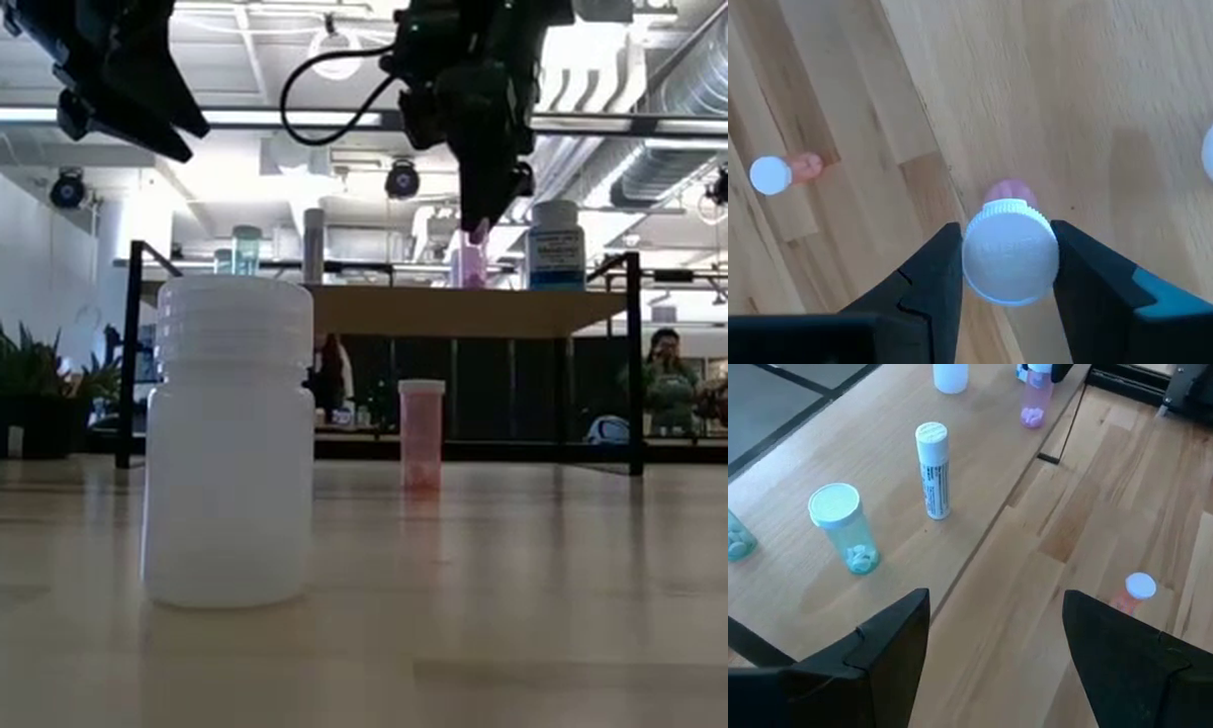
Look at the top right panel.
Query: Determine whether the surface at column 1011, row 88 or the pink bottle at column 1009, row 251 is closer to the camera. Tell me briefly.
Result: The pink bottle at column 1009, row 251 is nearer the lens.
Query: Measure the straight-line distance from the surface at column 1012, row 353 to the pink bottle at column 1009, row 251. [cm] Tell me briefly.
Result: The distance is about 28.0 cm.
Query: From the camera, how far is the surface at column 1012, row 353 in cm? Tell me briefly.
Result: I'd estimate 33.8 cm.
